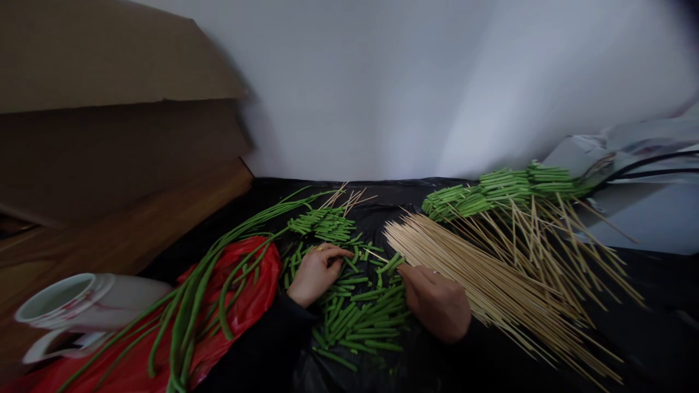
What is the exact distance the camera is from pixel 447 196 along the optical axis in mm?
405

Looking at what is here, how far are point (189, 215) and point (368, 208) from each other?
1.477ft

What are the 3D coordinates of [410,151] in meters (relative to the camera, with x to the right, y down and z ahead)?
(0.168, -0.193, 0.520)

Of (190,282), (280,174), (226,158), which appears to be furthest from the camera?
(280,174)

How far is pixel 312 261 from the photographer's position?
0.277 meters

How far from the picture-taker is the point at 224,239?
0.404 m

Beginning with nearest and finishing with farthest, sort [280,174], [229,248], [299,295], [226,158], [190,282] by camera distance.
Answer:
[299,295], [190,282], [229,248], [226,158], [280,174]

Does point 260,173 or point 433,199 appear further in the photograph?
point 260,173

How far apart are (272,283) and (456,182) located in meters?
0.630

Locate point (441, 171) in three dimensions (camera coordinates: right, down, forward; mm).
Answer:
(285, -121, 568)

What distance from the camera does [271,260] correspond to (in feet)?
1.063

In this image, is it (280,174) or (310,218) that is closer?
(310,218)

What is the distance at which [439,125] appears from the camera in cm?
45.6

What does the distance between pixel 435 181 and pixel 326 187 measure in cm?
38.9

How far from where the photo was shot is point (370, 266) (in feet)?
1.140

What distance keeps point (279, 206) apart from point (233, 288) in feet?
0.900

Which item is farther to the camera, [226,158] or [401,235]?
[226,158]

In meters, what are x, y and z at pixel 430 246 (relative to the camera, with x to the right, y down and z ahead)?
(0.161, 0.135, 0.366)

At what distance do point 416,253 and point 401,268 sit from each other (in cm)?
11.2

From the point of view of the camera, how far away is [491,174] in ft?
1.140

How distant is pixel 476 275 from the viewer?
12.09 inches

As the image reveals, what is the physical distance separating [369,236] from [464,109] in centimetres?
47.7

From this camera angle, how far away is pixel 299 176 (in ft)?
2.041
